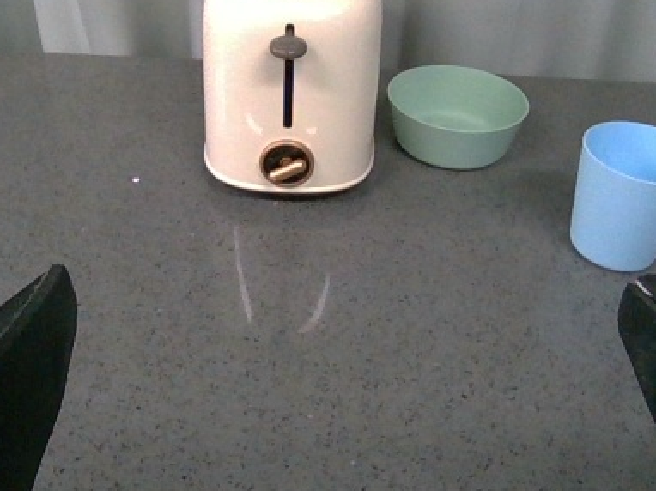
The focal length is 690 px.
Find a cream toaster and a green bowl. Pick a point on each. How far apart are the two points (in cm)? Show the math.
Cream toaster: at (291, 64), depth ≈ 45.6 cm
Green bowl: at (457, 115), depth ≈ 64.7 cm
Gap across the image ≈ 16.2 cm
Depth gap = 64.7 - 45.6 = 19.1 cm
Distance = √(gap across the image² + depth gap²) = √(16.2² + 19.1²) = 25.0 cm
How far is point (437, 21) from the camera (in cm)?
73.2
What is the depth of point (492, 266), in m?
0.473
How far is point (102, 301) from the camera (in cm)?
43.9
